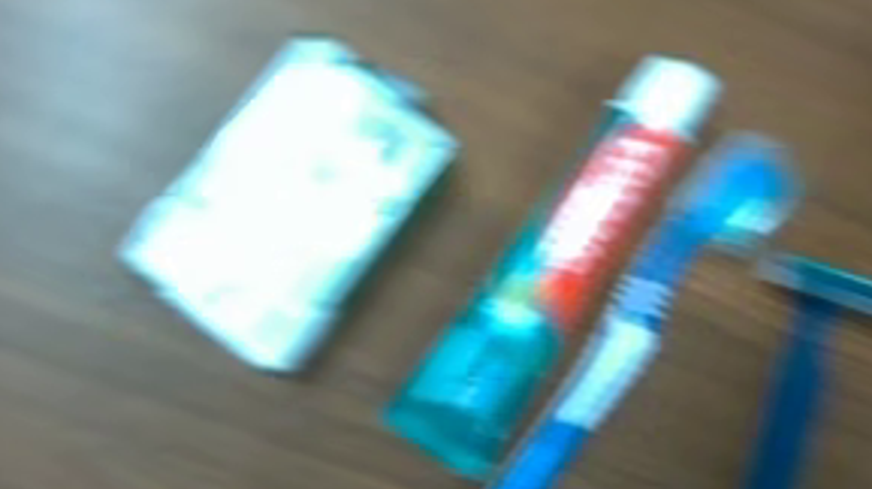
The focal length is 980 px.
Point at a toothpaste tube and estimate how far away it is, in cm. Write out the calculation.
Pixel: (457, 405)
Edge pixels: (431, 450), (695, 67)
Size in the image = √((695 - 431)² + (450 - 67)²) = 465 px
Actual size ≈ 14.5 cm
Depth = focal length × actual size / size in the image = 980 × 14.5 / 465 = 30.6 cm
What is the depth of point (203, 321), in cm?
30.7
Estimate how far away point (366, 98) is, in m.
0.289
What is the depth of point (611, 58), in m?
0.325
